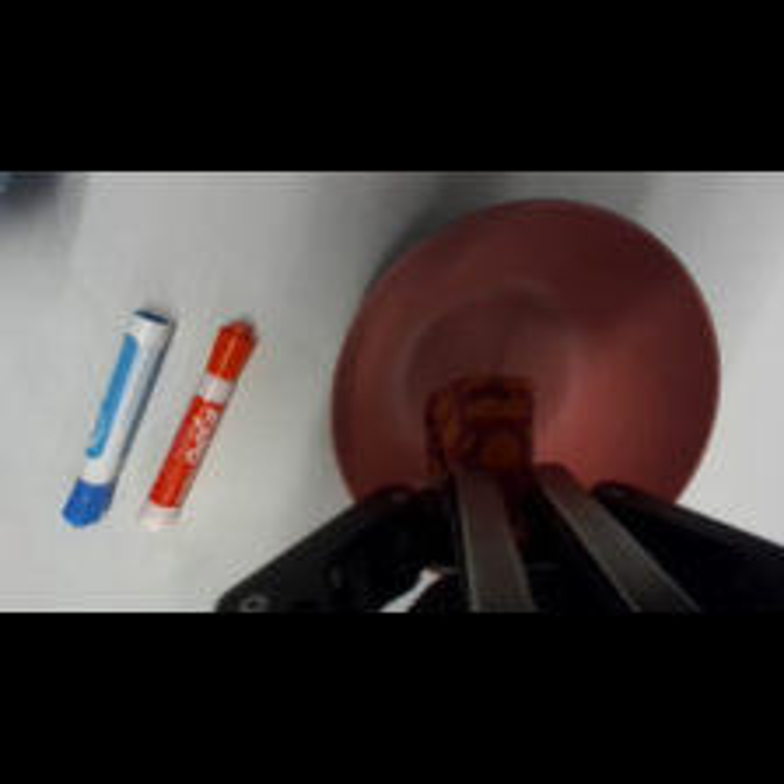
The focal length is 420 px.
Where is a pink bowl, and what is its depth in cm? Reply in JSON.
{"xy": [614, 337], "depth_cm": 23.0}
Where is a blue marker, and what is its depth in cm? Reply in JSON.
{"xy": [148, 337], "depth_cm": 20.9}
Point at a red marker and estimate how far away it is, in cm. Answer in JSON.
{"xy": [236, 344], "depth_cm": 21.4}
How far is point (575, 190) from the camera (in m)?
0.227
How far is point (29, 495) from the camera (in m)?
0.235
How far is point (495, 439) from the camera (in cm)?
12.2
